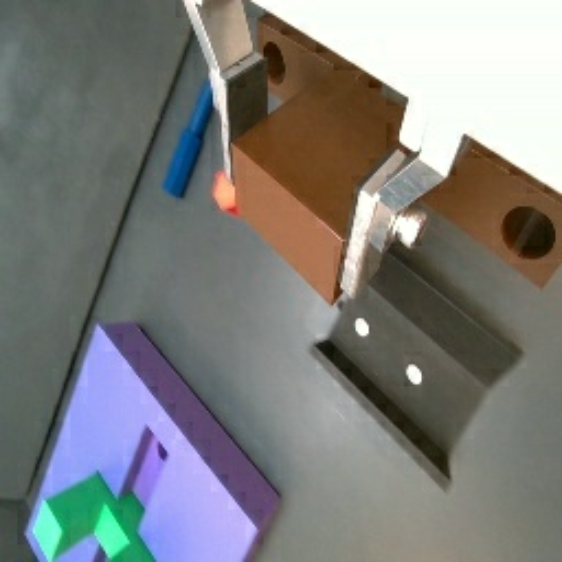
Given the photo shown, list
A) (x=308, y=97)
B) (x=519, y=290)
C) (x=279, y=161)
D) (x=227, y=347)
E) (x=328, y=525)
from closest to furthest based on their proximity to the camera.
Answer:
(x=279, y=161) < (x=308, y=97) < (x=519, y=290) < (x=328, y=525) < (x=227, y=347)

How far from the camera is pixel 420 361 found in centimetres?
28.1

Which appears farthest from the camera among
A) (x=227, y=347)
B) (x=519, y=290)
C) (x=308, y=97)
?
(x=227, y=347)

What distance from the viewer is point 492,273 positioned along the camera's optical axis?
10.51 inches

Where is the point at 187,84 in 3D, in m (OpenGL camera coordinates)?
(-0.100, 0.173, -0.396)

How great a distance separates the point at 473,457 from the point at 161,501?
27.8 cm

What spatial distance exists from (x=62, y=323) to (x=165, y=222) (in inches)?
6.90

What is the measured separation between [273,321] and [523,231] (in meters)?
0.221

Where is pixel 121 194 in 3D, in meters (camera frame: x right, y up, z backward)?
(-0.185, 0.081, -0.415)

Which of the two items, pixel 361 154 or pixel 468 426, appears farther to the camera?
pixel 468 426

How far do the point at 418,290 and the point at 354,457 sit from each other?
12.8 centimetres

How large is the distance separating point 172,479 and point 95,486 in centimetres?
9.6

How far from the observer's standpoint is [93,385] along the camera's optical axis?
0.371m

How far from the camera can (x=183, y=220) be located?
393 millimetres

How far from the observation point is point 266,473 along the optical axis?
1.122 feet

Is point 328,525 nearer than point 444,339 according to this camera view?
No

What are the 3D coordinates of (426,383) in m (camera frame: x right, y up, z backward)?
(0.124, -0.061, -0.279)

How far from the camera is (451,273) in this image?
279 mm

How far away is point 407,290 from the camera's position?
270 millimetres

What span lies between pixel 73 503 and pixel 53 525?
2.1 cm

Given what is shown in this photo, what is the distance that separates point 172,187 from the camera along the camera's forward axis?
377 mm

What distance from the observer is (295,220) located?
14.7 cm

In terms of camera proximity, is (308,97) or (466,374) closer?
(308,97)
